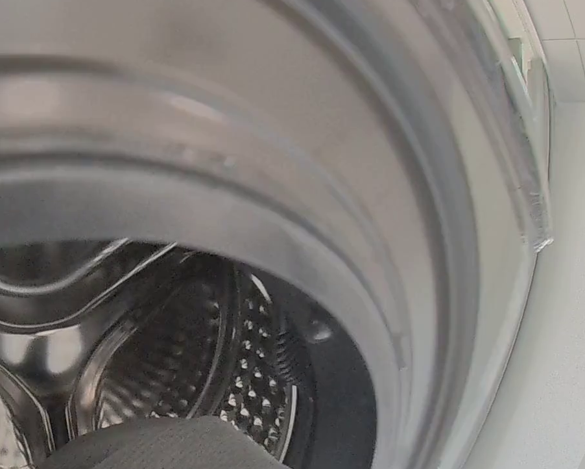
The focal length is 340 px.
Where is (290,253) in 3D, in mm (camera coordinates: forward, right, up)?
(94, -1, -5)

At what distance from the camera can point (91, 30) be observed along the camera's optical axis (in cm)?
6.0

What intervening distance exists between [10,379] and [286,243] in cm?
33.4

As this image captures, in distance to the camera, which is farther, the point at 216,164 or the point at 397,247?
the point at 397,247

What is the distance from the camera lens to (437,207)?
15.1 cm

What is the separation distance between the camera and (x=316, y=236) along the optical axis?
10.3 centimetres

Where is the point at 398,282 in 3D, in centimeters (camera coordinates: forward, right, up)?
(14.2, 4.3, -1.8)

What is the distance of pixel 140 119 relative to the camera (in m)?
0.069

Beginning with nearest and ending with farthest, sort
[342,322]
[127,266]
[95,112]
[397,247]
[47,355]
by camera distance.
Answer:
1. [95,112]
2. [342,322]
3. [397,247]
4. [47,355]
5. [127,266]

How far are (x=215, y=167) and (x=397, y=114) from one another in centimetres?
7.6

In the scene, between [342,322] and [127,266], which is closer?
[342,322]

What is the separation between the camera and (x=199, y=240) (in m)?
0.076

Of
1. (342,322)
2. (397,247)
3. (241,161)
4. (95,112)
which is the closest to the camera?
(95,112)

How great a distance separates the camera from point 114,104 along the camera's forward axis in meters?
0.065

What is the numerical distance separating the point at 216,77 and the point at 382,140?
0.064 metres

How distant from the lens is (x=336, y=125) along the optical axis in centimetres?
10.8

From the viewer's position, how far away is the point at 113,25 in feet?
0.207

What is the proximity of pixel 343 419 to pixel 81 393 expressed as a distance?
0.286 meters

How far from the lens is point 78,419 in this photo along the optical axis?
0.905ft

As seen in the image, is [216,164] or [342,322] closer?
[216,164]

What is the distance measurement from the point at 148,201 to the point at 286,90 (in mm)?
51

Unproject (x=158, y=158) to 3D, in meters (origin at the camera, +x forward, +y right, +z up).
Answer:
(0.070, -0.027, 0.017)

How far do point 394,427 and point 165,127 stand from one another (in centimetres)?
16.9
